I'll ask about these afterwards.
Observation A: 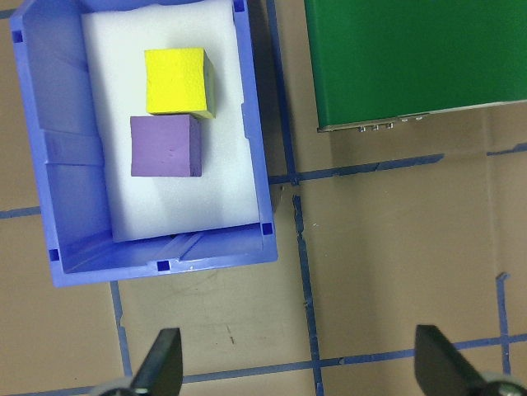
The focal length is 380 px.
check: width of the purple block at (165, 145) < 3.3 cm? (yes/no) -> no
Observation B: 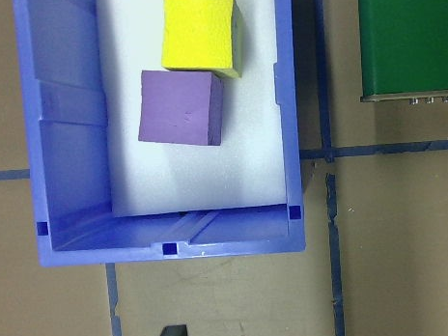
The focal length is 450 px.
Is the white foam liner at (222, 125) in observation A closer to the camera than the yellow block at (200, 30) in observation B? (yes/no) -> no
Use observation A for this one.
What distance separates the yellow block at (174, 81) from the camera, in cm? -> 36.9 cm
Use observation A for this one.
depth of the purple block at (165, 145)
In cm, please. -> 37.2 cm
